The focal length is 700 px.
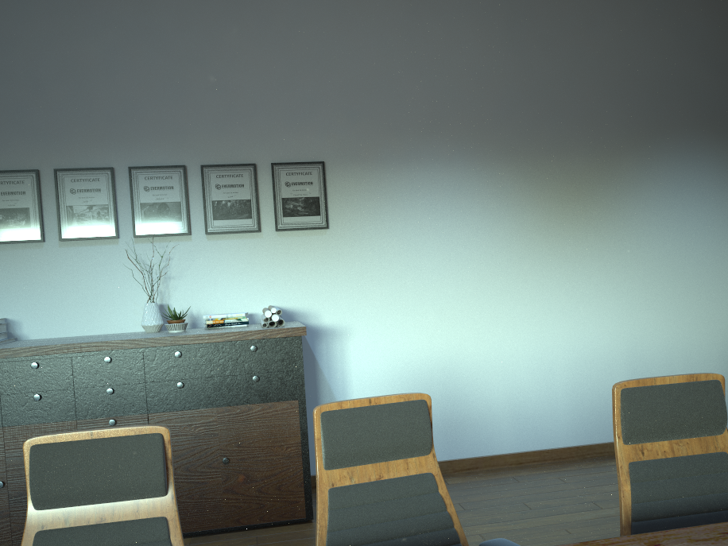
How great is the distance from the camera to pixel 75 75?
4877 mm

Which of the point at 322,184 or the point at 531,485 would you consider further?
the point at 322,184

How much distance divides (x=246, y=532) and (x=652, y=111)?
4350 mm

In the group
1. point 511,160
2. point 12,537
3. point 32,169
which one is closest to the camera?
point 12,537

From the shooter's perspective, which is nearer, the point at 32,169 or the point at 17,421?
the point at 17,421

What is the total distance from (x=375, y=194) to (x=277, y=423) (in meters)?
1.85

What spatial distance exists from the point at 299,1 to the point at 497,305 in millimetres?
2644

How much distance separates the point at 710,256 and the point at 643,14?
1987 millimetres

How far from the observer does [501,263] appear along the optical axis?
535cm

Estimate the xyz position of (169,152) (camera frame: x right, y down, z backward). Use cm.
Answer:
(-135, -83, -497)

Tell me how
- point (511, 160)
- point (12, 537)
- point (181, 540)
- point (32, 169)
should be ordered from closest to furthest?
point (181, 540), point (12, 537), point (32, 169), point (511, 160)

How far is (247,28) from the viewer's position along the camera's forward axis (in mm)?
5074

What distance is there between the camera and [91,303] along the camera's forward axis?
15.9 feet

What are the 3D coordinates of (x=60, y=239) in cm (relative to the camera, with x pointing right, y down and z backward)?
(-204, -22, -481)

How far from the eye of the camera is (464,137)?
5.32 meters

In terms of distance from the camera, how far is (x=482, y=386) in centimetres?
531

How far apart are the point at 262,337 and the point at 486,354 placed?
1.88 m

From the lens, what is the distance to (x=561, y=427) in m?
5.41

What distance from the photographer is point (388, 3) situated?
524cm

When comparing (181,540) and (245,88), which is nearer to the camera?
(181,540)

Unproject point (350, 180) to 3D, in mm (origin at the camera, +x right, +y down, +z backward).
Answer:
(-100, -677, -5174)

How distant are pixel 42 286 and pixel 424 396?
11.4 ft

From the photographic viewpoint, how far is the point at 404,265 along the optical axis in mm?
5225
